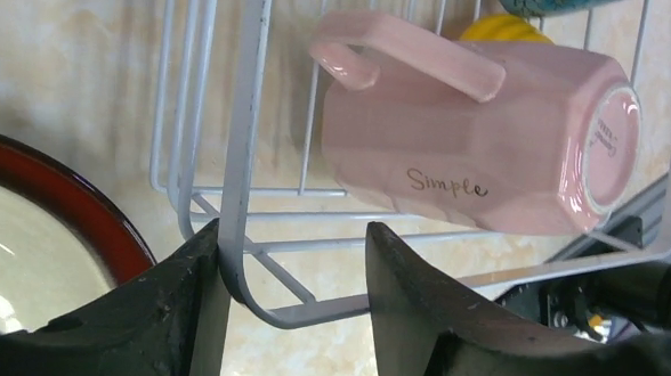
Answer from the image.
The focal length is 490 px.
(1) I need the width of the pink cup. Report lengths in meters. Roughly is fine.
Solution: about 0.07 meters
(2) How far does the camera sit from the yellow bowl in meters? Roughly is fine.
Solution: about 0.27 meters
(3) Estimate the camera's range to the pink cup. Report lengths in meters. Roughly is fine.
Solution: about 0.17 meters
